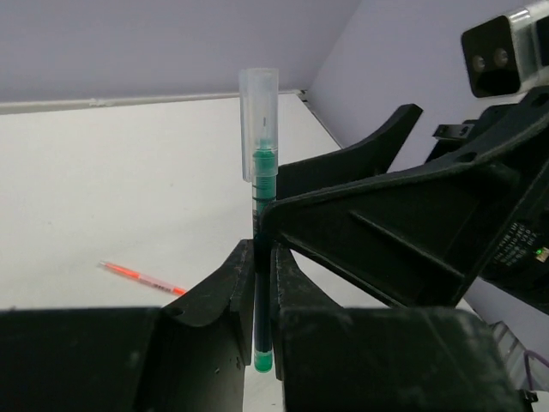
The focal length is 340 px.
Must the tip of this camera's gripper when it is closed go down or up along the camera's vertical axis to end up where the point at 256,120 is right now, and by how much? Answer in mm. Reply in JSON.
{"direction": "up", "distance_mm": 50}

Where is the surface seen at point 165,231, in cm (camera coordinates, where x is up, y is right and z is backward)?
(-3.1, -16.9, -50.5)

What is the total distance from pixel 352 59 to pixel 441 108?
0.255 meters

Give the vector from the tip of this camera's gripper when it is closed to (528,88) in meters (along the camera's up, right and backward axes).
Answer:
(0.080, 0.139, -0.025)

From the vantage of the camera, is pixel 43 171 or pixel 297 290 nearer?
pixel 297 290

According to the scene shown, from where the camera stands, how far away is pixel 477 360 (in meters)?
0.031

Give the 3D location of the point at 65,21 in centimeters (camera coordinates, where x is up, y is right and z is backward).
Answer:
(26.2, -29.4, -46.1)

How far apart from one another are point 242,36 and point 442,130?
56.5cm

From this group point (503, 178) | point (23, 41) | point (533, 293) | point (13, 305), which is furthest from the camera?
point (23, 41)

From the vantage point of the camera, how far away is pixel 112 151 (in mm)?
546

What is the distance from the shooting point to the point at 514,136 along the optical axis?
0.397ft

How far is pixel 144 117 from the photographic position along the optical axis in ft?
2.030

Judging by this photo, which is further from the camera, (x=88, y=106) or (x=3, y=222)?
(x=88, y=106)

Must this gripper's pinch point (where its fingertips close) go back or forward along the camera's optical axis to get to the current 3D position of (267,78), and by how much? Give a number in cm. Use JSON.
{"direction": "back", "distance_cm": 2.8}

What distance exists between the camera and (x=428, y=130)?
2.387 ft

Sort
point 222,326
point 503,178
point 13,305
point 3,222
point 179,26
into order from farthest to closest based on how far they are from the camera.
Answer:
point 179,26 > point 3,222 > point 13,305 > point 503,178 > point 222,326

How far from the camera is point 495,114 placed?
0.163 meters

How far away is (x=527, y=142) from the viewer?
127mm

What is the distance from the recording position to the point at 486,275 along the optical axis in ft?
0.598

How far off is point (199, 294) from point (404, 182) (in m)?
0.090

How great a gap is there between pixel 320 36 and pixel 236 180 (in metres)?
0.428

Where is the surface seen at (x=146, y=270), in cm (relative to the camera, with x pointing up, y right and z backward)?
(-8.2, -17.9, -45.9)

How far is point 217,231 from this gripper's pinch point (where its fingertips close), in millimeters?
406

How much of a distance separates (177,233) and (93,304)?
0.491 ft

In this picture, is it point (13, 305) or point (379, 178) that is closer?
point (379, 178)

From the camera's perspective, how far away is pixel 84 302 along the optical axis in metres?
0.404

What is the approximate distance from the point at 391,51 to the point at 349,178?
64.6 cm
